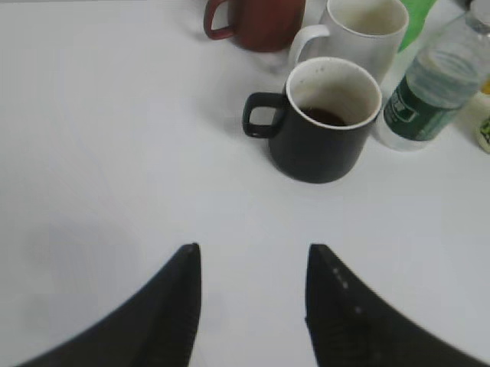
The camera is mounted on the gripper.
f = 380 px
How far to go forward till I'm level with the maroon mug at pixel (264, 26)? No need to be exact. around 14 inches
Sideways, where's the black cup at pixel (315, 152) compared to the fingertips? No need to be exact. right by 2 inches
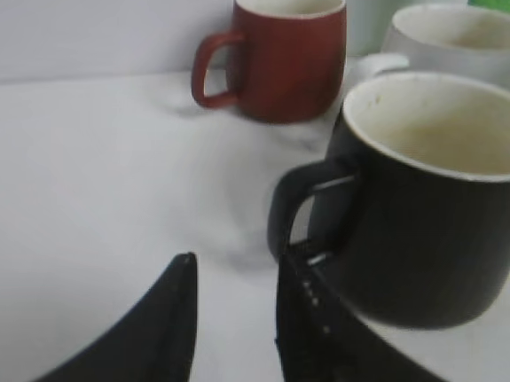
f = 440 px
How far to go forward till I'm level with the maroon mug? No need to be exact. around 8 inches
